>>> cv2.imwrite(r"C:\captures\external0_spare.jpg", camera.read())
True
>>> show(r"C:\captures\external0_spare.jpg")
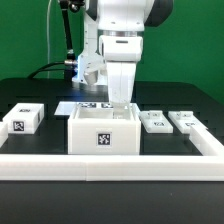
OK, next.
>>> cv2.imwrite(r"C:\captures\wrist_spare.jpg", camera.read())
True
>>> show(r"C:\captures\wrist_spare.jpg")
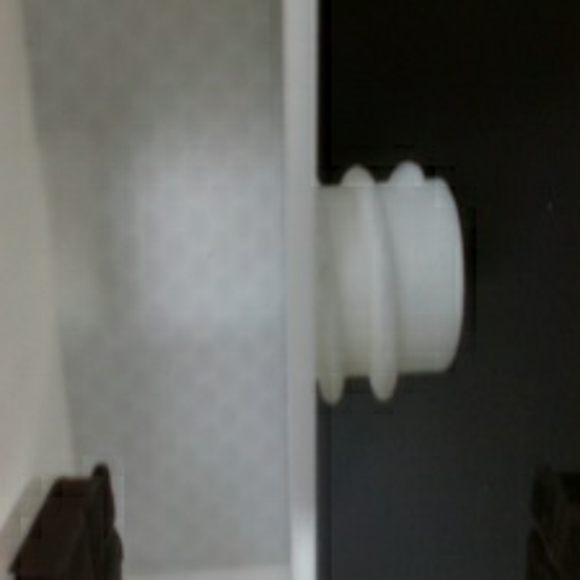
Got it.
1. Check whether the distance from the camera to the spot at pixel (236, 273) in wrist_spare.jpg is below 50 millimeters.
no
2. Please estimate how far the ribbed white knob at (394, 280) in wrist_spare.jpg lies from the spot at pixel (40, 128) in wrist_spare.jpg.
about 84 millimeters
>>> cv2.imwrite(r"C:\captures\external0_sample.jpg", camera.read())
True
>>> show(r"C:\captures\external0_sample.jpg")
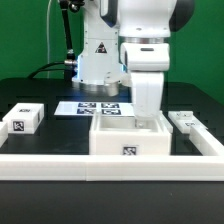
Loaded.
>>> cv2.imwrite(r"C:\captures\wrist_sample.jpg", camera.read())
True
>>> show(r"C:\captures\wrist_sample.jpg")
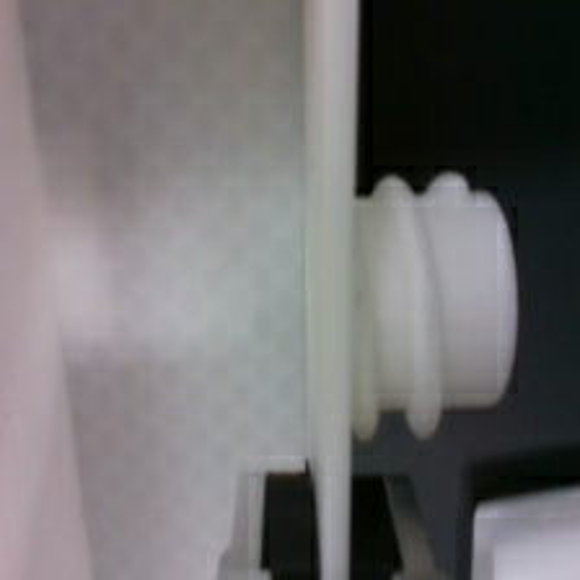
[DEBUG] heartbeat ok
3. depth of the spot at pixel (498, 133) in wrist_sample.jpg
about 95 millimeters
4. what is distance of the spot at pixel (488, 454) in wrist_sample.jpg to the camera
about 111 millimeters
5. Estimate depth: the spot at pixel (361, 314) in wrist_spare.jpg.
about 71 millimeters
